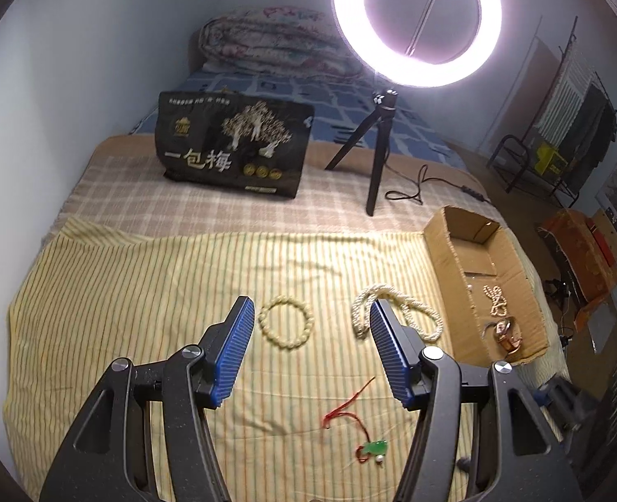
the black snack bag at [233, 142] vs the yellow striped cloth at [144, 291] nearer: the yellow striped cloth
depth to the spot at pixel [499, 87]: 127.2 centimetres
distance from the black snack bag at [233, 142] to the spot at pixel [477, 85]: 203.2 centimetres
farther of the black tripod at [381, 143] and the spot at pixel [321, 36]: the spot at pixel [321, 36]
